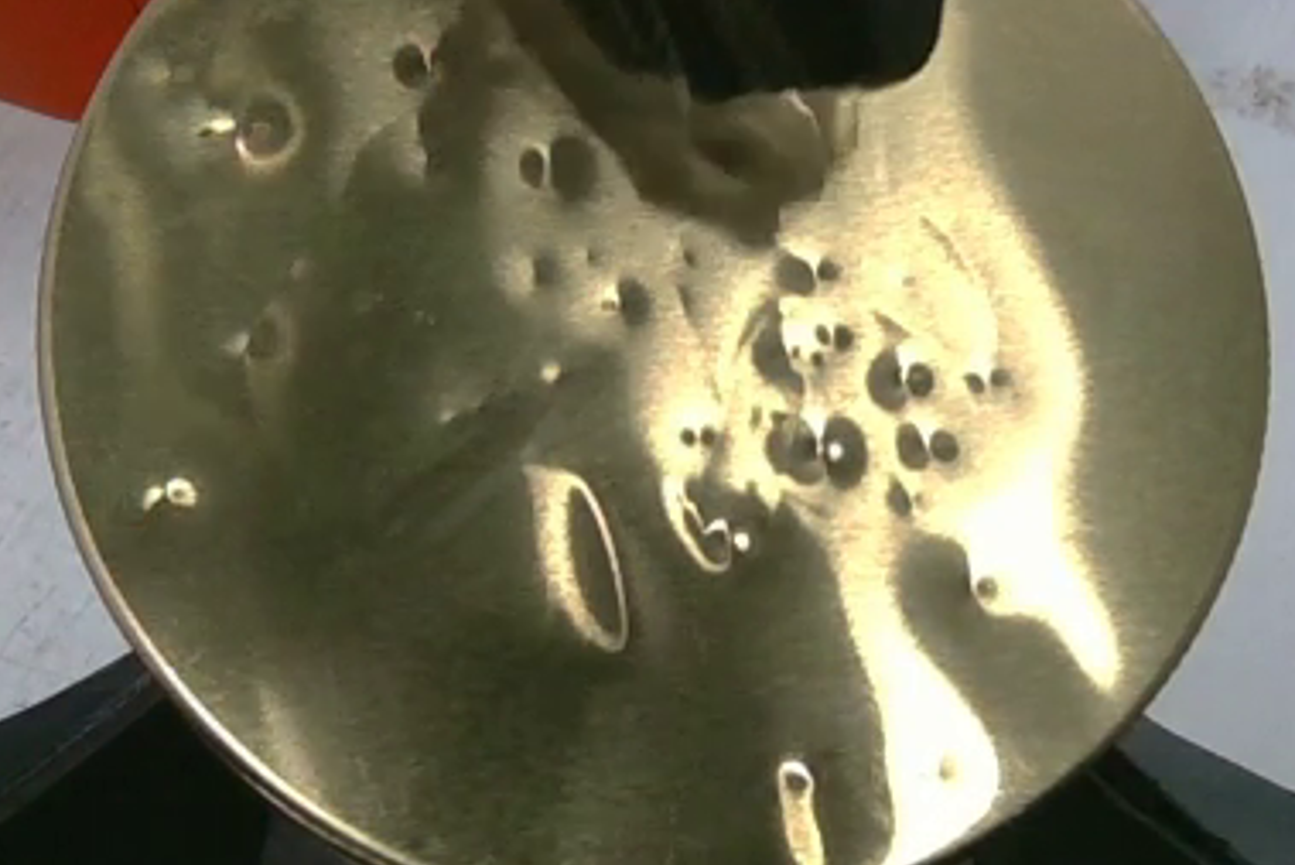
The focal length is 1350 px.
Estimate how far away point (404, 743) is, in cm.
7.9
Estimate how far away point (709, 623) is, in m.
0.082
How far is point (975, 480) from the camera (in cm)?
8.5
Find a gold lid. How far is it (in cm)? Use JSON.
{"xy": [603, 340], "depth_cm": 8.6}
